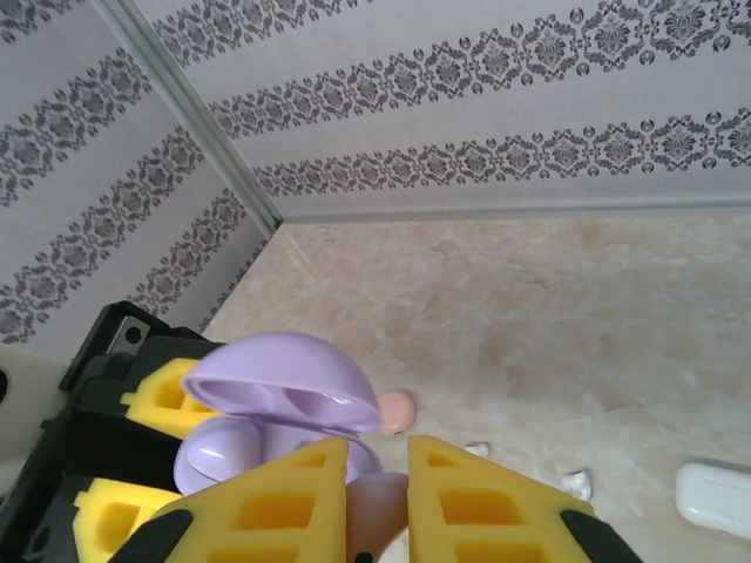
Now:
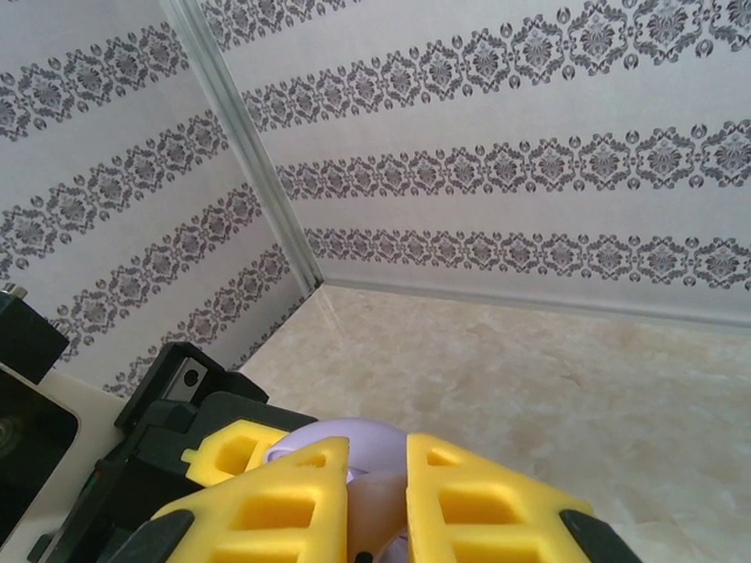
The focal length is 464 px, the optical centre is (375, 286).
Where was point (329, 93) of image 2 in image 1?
[247, 10]
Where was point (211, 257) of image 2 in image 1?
[158, 212]
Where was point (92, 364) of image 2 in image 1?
[52, 340]
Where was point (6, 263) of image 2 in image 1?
out of view
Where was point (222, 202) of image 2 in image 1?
[157, 151]
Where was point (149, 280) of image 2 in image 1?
[95, 246]
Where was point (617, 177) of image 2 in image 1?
[565, 64]
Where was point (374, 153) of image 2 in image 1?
[309, 73]
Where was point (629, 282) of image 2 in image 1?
[588, 176]
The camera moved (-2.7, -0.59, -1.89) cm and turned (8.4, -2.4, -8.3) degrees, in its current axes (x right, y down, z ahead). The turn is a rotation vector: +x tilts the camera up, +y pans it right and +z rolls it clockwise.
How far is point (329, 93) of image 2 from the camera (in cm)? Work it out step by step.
Match in image 1: (247, 10)
Lens distortion: small
Corrected for the turn = (247, 10) rotated by (-8.4, 2.4, 8.3) degrees = (309, 84)
Shift in x = 309 - 329 = -20 px
Pixels from centre = 309 - 375 = -66 px
Depth = (focal length * move right - pixels from centre * move ahead) / shift = (464 * (-2.7) - (-66) * (-1.89)) / (-20) = (-1252.8 - 124.74) / (-20) = -1377.54 / (-20) = 68.9 cm
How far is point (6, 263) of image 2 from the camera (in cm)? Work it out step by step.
Match in image 1: out of view, so can't triangulate
Depth ≈ 57.2 cm
